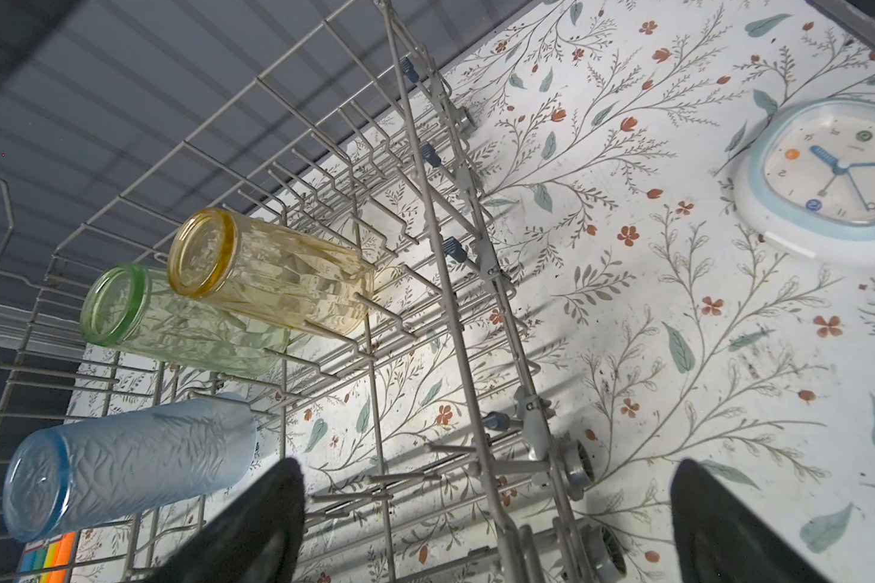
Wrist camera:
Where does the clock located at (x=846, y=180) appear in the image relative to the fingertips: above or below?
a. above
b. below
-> a
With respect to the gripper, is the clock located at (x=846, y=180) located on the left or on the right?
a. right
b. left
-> a
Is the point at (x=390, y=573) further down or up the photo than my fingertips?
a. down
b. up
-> a
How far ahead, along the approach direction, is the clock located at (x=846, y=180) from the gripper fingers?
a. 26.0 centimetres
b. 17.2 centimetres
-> b
